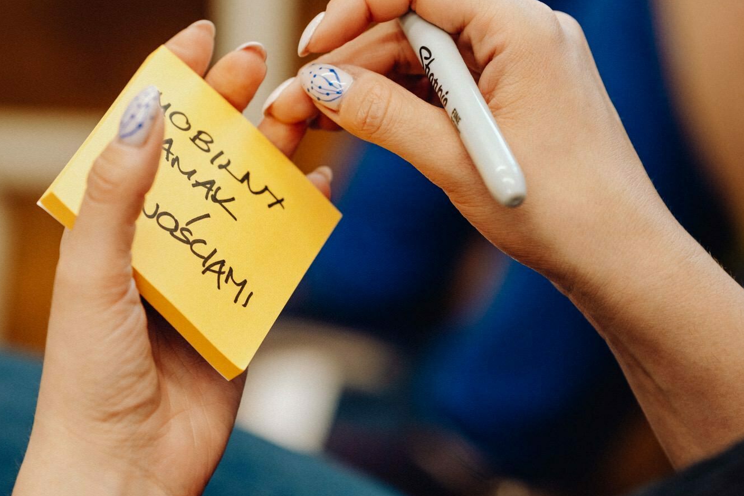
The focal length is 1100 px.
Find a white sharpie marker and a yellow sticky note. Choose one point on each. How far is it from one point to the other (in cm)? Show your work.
White sharpie marker: pixel (462, 101), depth ≈ 30.0 cm
Yellow sticky note: pixel (210, 218), depth ≈ 32.6 cm
Gap across the image ≈ 7.9 cm
Depth gap = 32.6 - 30.0 = 2.6 cm
Total distance = sqrt(gap across the image^2 + depth gap^2) = sqrt(7.9^2 + 2.6^2) = 8.3 cm
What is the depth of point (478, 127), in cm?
29.5
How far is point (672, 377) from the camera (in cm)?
32.2
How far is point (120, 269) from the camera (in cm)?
30.3
